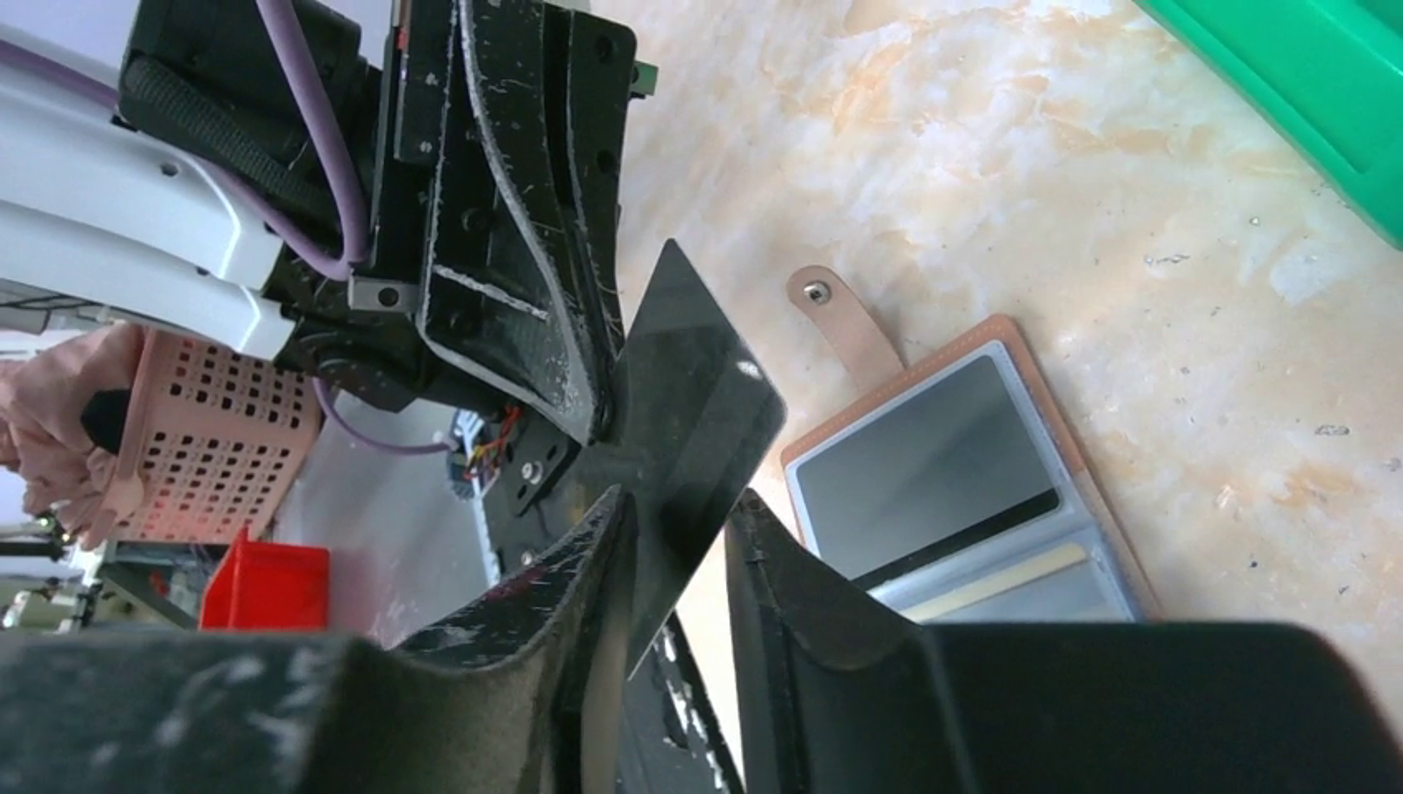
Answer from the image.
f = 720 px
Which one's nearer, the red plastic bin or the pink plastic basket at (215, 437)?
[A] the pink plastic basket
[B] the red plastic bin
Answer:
[B]
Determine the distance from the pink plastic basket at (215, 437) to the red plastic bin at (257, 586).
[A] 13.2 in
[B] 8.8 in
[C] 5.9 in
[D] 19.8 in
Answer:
[B]
